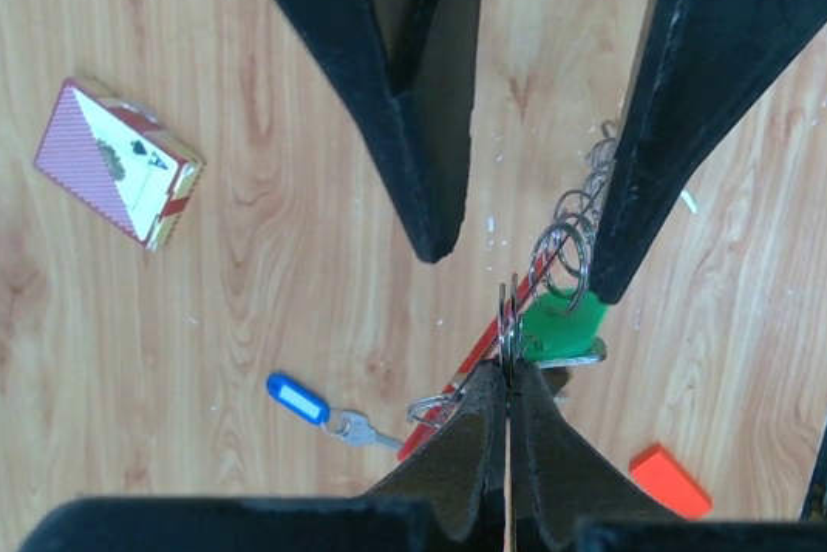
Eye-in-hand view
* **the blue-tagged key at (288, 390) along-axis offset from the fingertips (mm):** 147
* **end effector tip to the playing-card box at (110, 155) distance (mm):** 369
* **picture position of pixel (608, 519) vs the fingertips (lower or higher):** lower
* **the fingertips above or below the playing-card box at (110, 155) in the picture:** below
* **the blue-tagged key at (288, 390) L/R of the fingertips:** left
